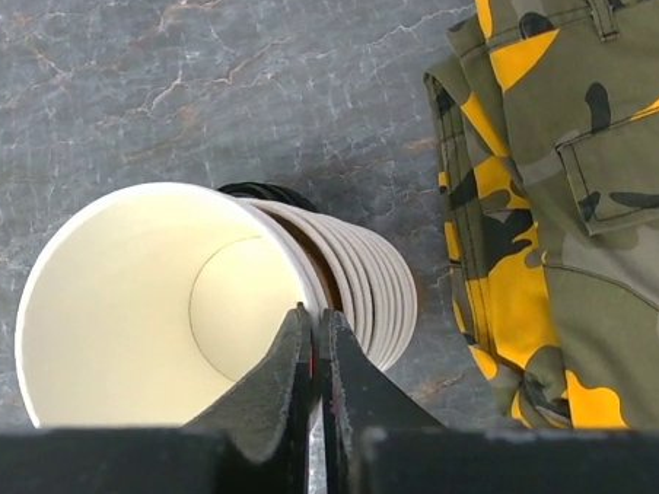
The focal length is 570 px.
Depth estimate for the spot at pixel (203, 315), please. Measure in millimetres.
Estimated at 213 millimetres.
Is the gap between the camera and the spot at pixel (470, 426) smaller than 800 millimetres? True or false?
true
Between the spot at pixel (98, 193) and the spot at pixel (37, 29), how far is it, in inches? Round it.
approx 7 inches
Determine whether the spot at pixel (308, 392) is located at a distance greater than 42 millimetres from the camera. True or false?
true
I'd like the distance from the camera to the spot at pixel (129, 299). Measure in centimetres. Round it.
Roughly 19 centimetres.
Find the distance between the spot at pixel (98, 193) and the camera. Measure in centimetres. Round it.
It's about 49 centimetres away.
